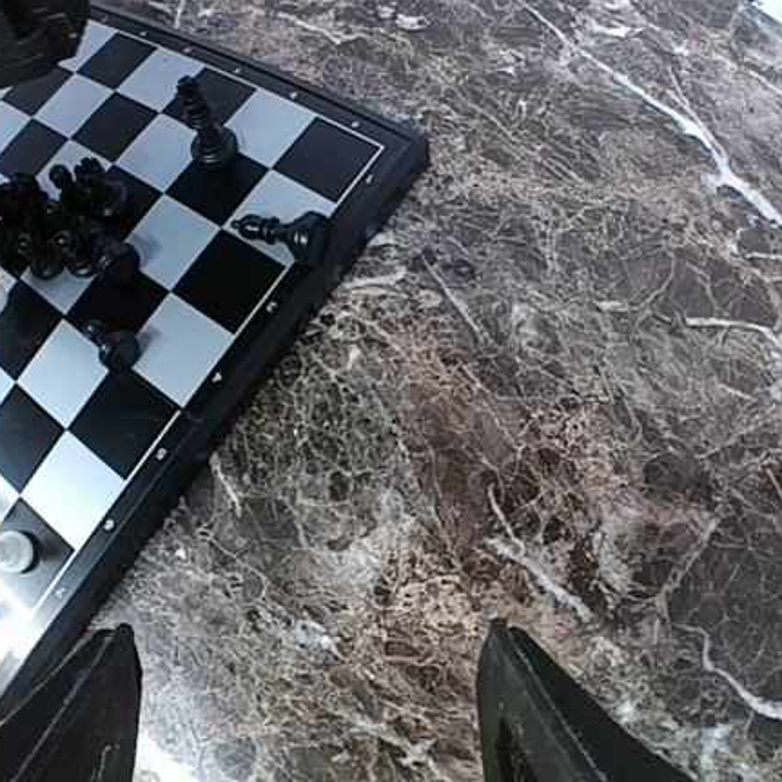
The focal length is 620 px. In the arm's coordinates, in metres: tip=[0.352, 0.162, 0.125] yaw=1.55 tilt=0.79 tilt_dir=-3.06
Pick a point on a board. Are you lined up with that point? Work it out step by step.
Board: at (82, 456)
Where the gripper would land if it went straight down: (345, 609)
Error right in the picture ≈ -0.093 m
Error up in the picture ≈ 0.053 m
Picture right, in the arm's axes = (cos(yaw), sin(yaw)) = (cos(1.55), sin(1.55)) = (0.021, 1.000)
Picture up, in the arm's axes = (-sin(yaw), cos(yaw)) = (-1.000, 0.021)
Move = error right × picture right + error up × picture up = -0.093 × (0.021, 1.000) + 0.053 × (-1.000, 0.021) = (-0.055, -0.092) m
New position = tip + move = (0.352, 0.162) + (-0.055, -0.092) = (0.297, 0.070) m
Length of the move = √((-0.055)² + (-0.092)²) = 0.107 m
Lined up (within 0.02 m)? 0.107 ≥ 0.02, so no
